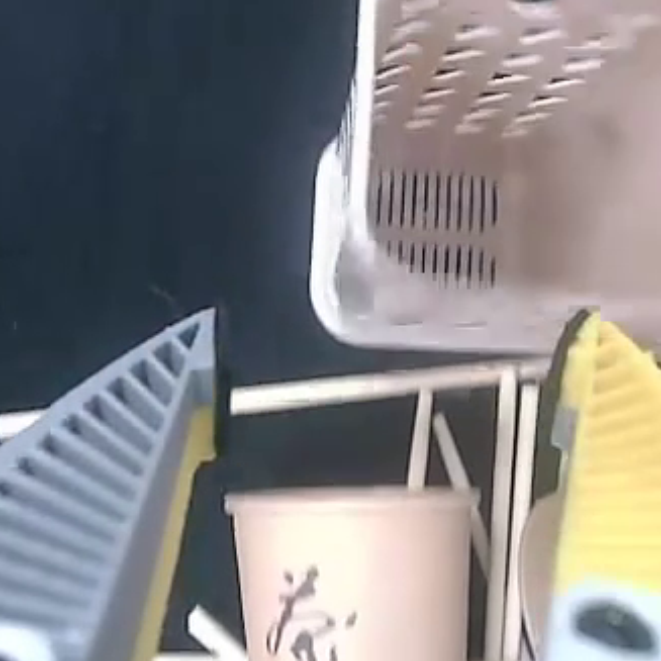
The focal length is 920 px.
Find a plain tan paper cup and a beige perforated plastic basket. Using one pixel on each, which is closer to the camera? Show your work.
Plain tan paper cup: pixel (352, 573), depth ≈ 22.8 cm
Beige perforated plastic basket: pixel (554, 168), depth ≈ 29.6 cm
Comparison: 22.8 < 29.6
Closer: plain tan paper cup
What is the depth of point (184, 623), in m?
0.292
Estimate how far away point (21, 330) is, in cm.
30.3
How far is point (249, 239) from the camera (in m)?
0.313
